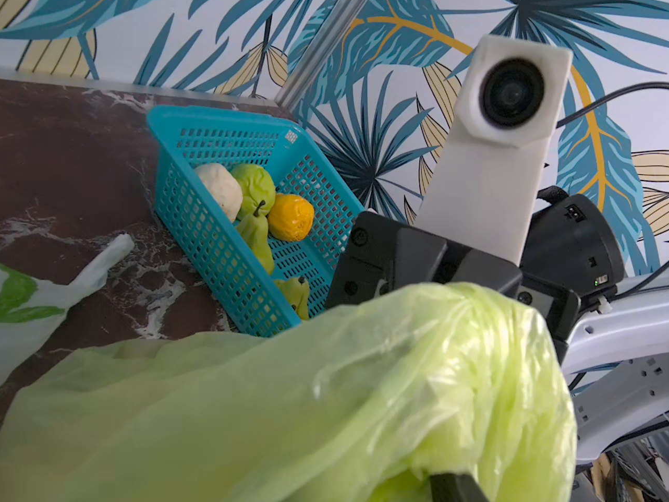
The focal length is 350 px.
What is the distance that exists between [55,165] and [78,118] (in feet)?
0.27

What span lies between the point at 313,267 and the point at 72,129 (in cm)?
32.7

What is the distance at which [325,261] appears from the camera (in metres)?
0.57

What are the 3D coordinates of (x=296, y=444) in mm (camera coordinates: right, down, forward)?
(-7, 33, 65)

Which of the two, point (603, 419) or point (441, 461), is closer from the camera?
point (441, 461)

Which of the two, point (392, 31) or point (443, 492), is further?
point (392, 31)

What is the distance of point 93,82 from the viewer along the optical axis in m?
0.50

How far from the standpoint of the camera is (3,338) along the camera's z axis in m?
0.21

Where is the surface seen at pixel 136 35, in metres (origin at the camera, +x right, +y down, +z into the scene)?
(-0.266, -0.273, 0.507)

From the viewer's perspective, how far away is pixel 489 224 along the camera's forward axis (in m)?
0.14

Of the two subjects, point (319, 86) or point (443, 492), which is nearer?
point (443, 492)

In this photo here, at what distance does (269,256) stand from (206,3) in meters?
0.39

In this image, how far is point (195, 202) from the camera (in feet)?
1.17

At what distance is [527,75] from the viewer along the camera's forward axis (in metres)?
0.12

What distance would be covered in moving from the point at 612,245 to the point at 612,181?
57.3 centimetres

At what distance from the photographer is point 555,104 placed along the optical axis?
0.12 metres

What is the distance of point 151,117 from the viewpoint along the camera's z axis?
0.35 m
